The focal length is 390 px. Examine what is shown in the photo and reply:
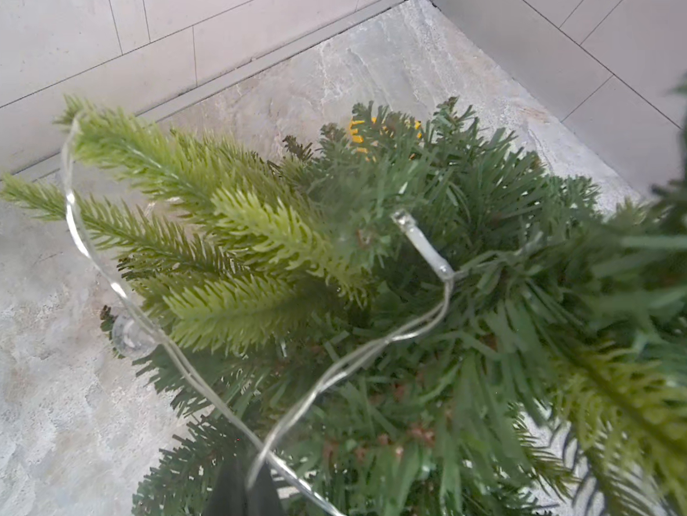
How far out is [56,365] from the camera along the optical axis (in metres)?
0.325

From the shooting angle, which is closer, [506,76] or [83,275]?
[83,275]

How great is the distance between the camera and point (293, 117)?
0.515 meters

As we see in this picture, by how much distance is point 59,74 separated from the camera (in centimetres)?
36.5

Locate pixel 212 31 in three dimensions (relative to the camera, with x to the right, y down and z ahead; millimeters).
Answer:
(-171, -278, 476)

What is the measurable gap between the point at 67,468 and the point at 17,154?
0.338 meters

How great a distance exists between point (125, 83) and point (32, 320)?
289mm

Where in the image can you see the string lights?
(366, 353)

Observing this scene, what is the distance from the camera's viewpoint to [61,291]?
34.8 cm

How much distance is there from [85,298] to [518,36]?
29.05 inches

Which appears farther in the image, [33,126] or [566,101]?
[566,101]

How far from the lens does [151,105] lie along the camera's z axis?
0.476 meters

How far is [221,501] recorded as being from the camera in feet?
0.239

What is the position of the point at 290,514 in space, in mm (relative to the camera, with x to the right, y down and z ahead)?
(-14, 63, 103)

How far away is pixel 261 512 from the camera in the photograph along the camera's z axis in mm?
72

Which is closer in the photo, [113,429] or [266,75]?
[113,429]

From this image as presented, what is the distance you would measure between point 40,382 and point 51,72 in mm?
308

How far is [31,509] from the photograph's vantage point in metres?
0.284
